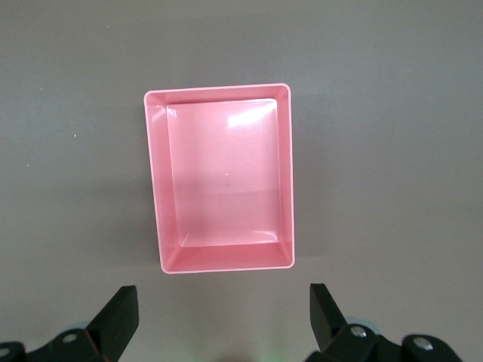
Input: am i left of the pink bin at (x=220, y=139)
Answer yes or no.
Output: No
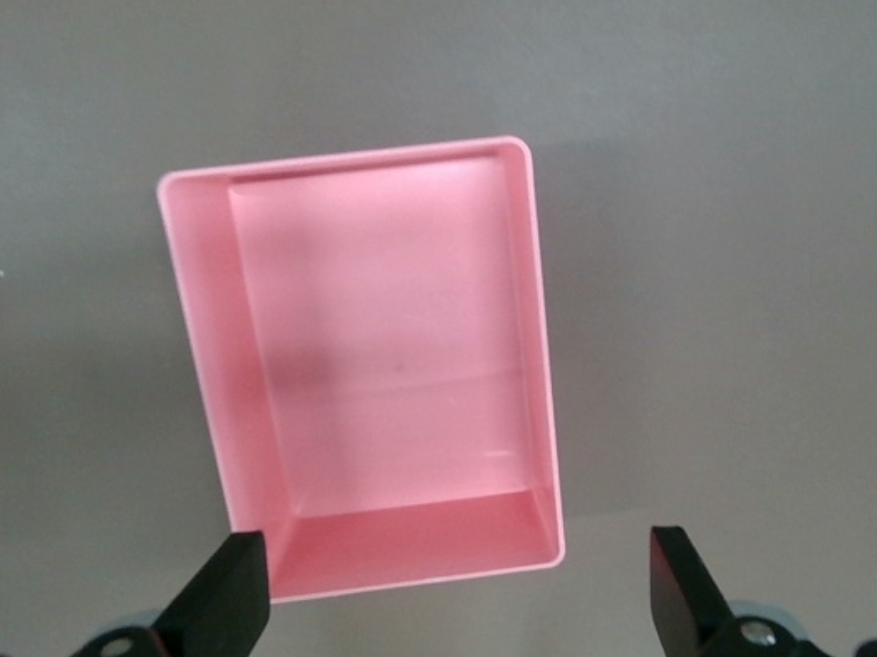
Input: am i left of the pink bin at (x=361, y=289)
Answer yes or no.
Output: No
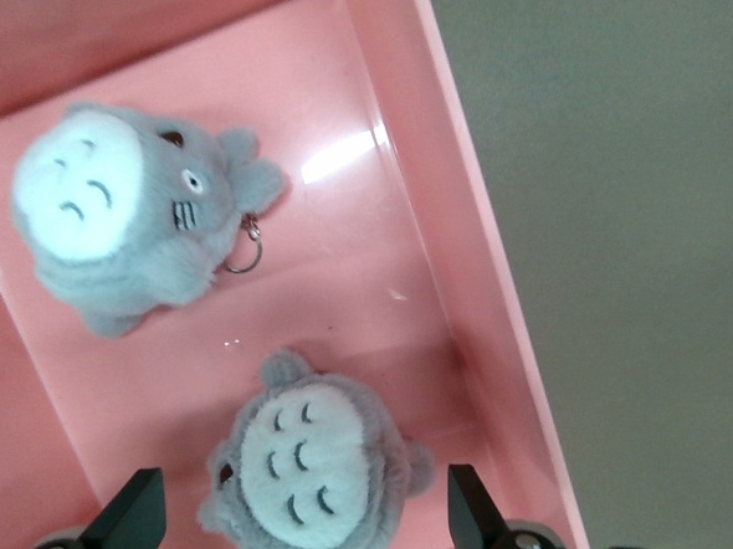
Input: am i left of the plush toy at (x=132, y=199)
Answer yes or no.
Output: No
